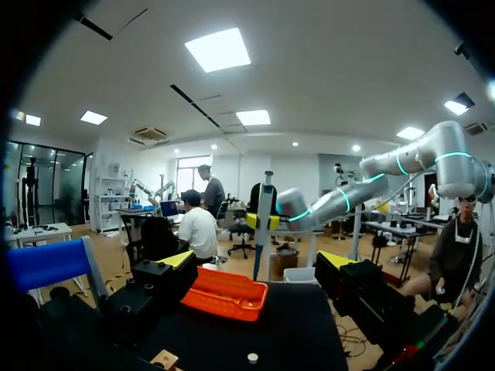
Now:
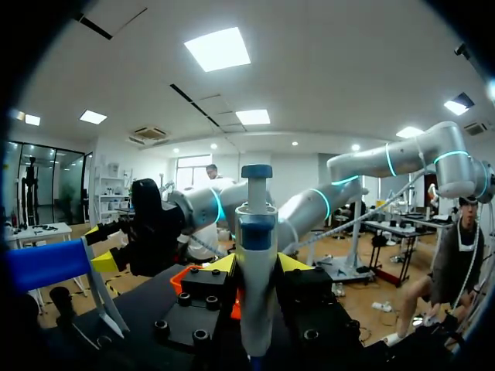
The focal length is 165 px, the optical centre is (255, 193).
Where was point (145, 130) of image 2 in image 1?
[146, 130]
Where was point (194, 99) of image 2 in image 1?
[194, 99]
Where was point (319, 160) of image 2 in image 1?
[319, 161]
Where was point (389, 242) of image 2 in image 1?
[389, 242]
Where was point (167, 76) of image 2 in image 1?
[167, 77]
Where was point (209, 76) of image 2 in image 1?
[210, 77]
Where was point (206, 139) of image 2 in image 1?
[206, 140]
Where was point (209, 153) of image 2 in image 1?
[209, 154]
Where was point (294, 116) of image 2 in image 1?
[294, 116]
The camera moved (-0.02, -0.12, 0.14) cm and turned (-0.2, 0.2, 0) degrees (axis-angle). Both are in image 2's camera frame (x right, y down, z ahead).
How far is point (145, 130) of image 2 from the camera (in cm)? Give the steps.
Same point in image 1: (146, 130)
Lens distortion: too large to triangulate
Depth by eye ≈ 309.5 cm
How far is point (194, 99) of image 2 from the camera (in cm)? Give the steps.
Same point in image 1: (194, 99)
Lens distortion: too large to triangulate
Depth by eye ≈ 223.0 cm
